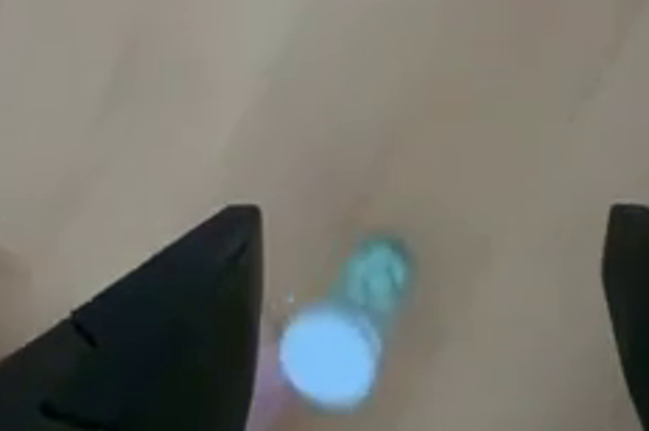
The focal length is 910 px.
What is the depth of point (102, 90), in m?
0.32
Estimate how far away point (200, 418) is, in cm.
7.8
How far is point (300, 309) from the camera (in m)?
0.32
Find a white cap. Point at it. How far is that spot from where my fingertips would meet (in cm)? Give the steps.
Where the fingertips would meet: pixel (430, 256), depth ≈ 11.0 cm
White cap: pixel (328, 351), depth ≈ 24.3 cm
Forward = object depth - fingertip depth = 24.3 - 11.0 = 13.3 cm
Right of the fingertips ≈ -1.5 cm
Down from the fingertips ≈ 4.9 cm
Distance = √(forward² + right² + down²) = √(13.3² + (-1.5)² + 4.9²) = 14.3 cm
